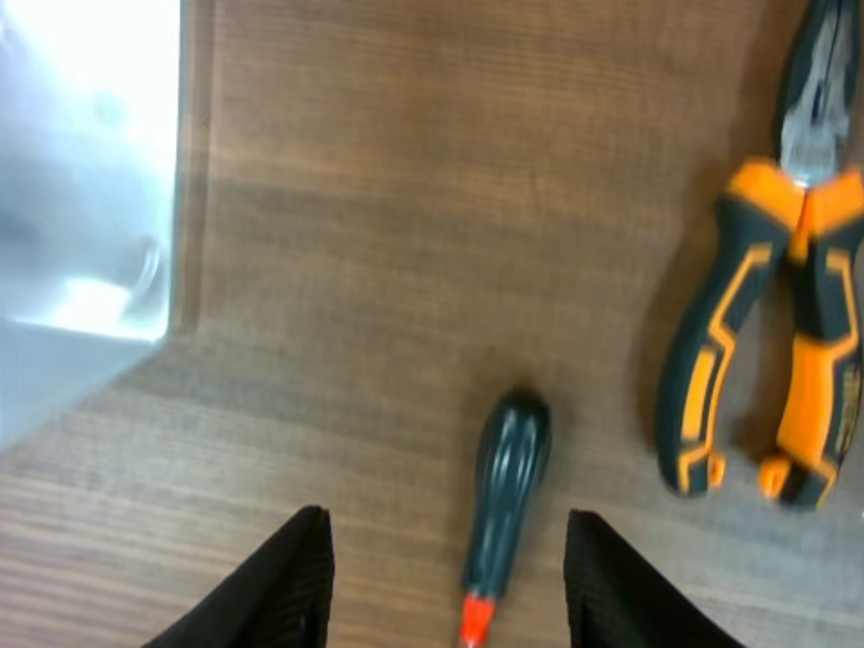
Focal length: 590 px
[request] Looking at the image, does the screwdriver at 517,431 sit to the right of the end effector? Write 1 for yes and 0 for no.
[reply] 1
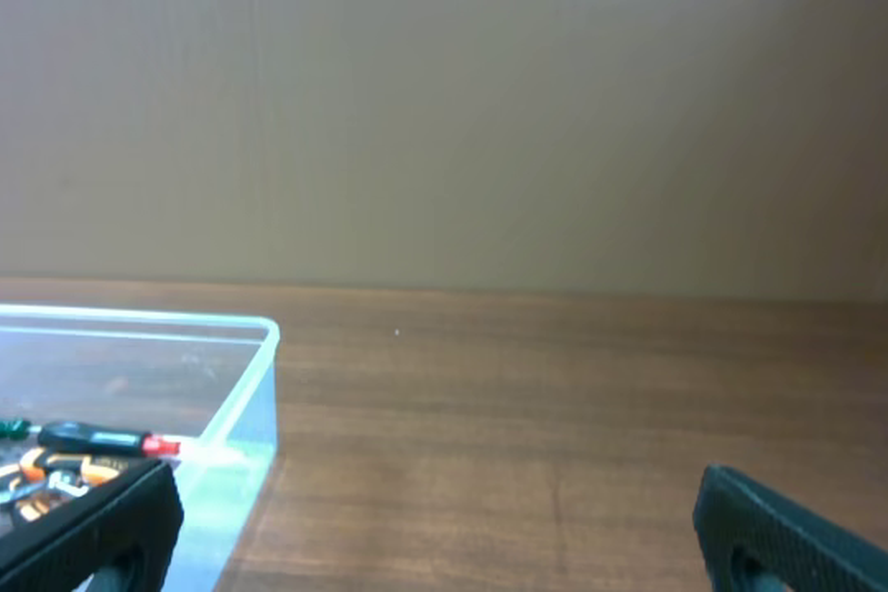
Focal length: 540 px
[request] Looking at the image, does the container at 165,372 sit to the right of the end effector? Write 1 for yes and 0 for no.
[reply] 0
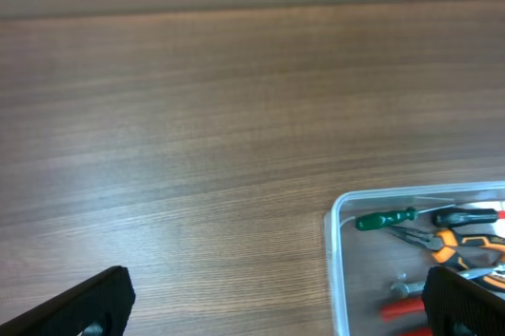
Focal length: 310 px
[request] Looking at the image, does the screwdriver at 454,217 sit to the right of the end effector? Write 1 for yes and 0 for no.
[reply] 1
